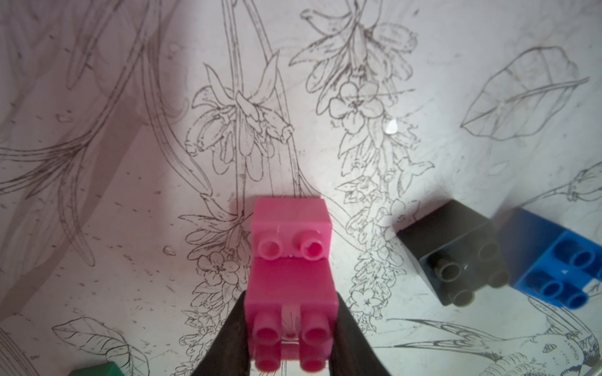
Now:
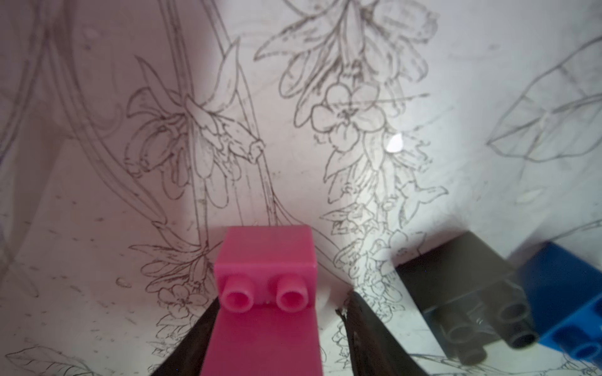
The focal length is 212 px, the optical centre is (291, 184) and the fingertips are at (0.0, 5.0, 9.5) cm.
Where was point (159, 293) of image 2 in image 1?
[198, 260]
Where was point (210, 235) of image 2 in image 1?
[246, 205]
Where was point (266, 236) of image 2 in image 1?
[291, 203]
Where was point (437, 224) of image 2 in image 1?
[428, 194]
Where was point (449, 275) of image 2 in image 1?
[439, 231]
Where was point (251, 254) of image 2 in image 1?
[283, 214]
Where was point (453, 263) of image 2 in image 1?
[442, 222]
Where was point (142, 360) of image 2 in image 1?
[175, 330]
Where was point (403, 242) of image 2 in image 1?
[401, 209]
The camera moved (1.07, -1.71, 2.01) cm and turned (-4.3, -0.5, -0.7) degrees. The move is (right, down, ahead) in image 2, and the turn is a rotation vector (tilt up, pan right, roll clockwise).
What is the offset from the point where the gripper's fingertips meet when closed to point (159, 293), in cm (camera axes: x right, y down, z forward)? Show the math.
Match in image 1: (198, 260)
Lens distortion: small
Corrected for the turn = (198, 260) rotated by (4.3, 0.5, 0.7) degrees = (202, 241)
Shift in y = 241 - 293 = -52 px
Pixels from centre = 241 - 184 = 57 px
Depth = (focal length * move down - pixels from centre * move ahead) / shift = (212 * (-1.71) - 57 * 2.01) / (-52) = (-362.52 - 114.57) / (-52) = -477.09 / (-52) = 9.2 cm
Right of the camera: about -5.7 cm
Down from the camera: about 4.5 cm
From the fingertips = (right, down, depth) - fingertips = (-5.7, 4.5, 9.2) - (0.0, 5.0, 9.5) = (-5.7, -0.5, -0.3) cm
Would the fingertips close on that exact spot? no
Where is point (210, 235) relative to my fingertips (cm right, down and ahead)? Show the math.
Match in image 1: (246, 205)
Lens distortion: small
Corrected for the turn = (246, 205) rotated by (4.3, 0.5, 0.7) degrees = (248, 188)
Shift in y = 188 - 235 = -47 px
Pixels from centre = 188 - 184 = 4 px
Depth = (focal length * move down - pixels from centre * move ahead) / shift = (212 * (-1.71) - 4 * 2.01) / (-47) = (-362.52 - 8.04) / (-47) = -370.56 / (-47) = 7.9 cm
Right of the camera = (x - centre x) * depth / focal length = (210 - 291) * 7.9 / 212 = -3.0 cm
Down from the camera = (y - centre y) * depth / focal length = (235 - 184) * 7.9 / 212 = 1.9 cm
From the fingertips = (right, down, depth) - fingertips = (-3.0, 1.9, 7.9) - (0.0, 5.0, 9.5) = (-3.0, -3.1, -1.6) cm
Would the fingertips close on that exact spot? no
